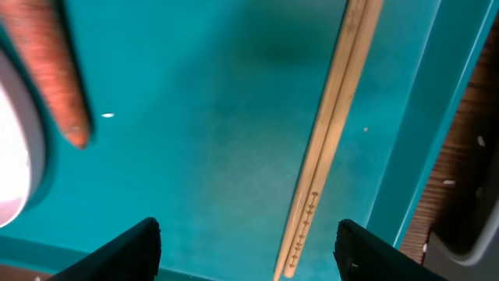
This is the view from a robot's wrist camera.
Input: Vertical misalignment, gripper frame, to the carrot at 28,16: how much and which way? A rough figure will do. Don't use digits.
Output: seven centimetres up
Input: how far is the carrot at 28,16 in front of gripper along the direction its pointing
A rough figure will do. Don't use digits.
Output: six centimetres
Input: The carrot at 28,16, relative to the gripper: left side or right side?
Output: left
